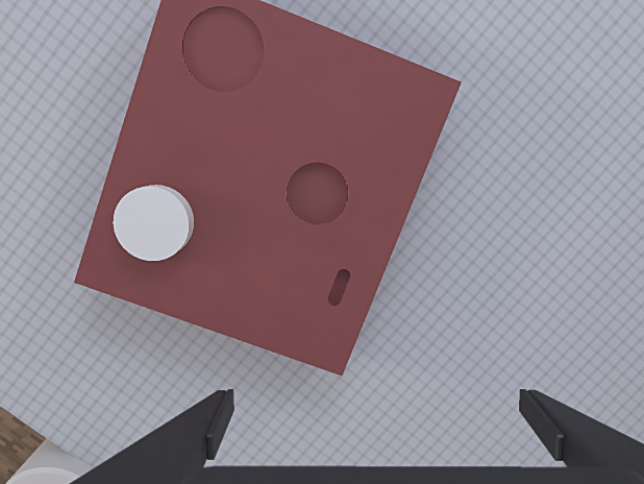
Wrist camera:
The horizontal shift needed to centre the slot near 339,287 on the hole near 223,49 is 17.3 cm.
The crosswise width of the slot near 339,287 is 0.9 cm.
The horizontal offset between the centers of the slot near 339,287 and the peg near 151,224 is 13.0 cm.
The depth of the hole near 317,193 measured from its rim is 0.5 cm.
